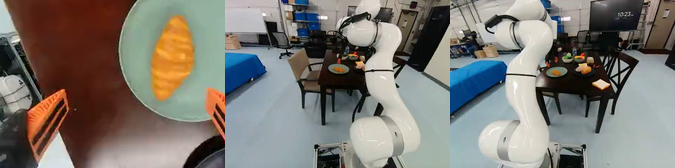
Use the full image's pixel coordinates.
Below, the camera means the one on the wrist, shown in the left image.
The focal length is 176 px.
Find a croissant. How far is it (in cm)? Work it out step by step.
Position in the image: (173, 58)
Edge pixels: (172, 17), (172, 94)
Size in the image = 94 - 17 = 77 px
Physical size ≈ 12.6 cm
Distance from the camera = focal length * physical size / size in the image = 176 * 12.6 / 77 = 28.8 cm
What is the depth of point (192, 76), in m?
0.315
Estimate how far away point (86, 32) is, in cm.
31.2
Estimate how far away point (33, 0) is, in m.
0.303
